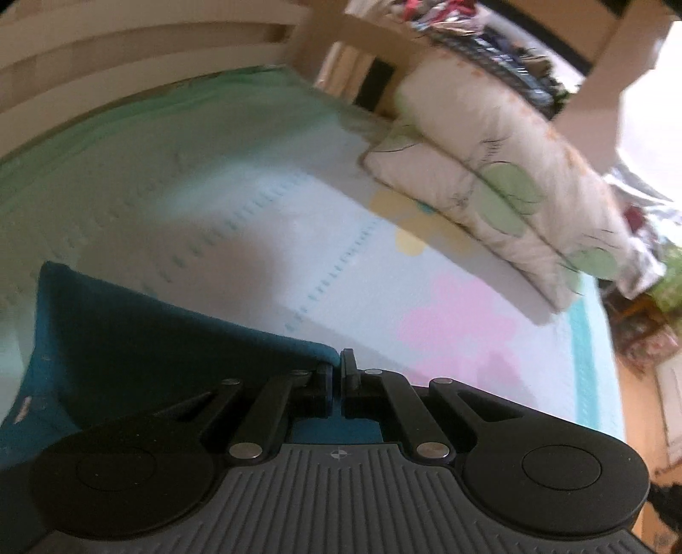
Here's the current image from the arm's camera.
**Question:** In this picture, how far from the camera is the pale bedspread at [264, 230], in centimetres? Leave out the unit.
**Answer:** 42.3

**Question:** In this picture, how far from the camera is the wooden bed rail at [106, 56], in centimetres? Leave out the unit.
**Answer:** 35.4

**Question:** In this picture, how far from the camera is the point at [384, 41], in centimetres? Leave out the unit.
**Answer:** 77.7

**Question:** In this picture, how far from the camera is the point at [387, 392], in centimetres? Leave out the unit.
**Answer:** 8.9

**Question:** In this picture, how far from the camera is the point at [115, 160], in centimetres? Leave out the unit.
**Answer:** 39.6

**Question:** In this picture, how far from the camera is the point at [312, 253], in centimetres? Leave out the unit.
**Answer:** 43.0

